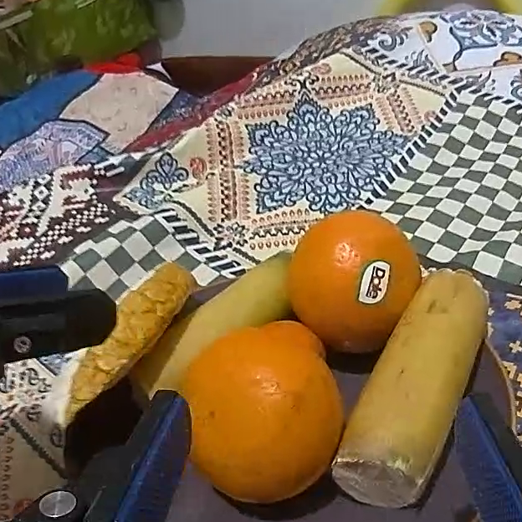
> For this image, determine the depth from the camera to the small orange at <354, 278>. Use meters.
It's about 0.219 meters away.
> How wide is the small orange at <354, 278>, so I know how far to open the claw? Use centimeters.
Probably around 5.6 centimeters.
